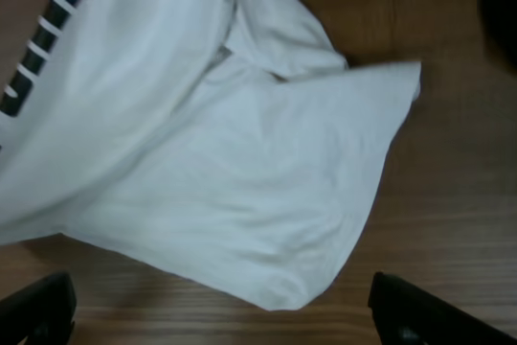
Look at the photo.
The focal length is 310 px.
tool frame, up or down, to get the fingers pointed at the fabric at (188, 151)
down

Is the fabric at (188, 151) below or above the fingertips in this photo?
above

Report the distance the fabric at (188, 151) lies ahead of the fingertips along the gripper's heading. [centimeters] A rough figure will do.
28

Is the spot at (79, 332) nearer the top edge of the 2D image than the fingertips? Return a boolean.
false

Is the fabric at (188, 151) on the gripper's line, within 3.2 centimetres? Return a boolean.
false

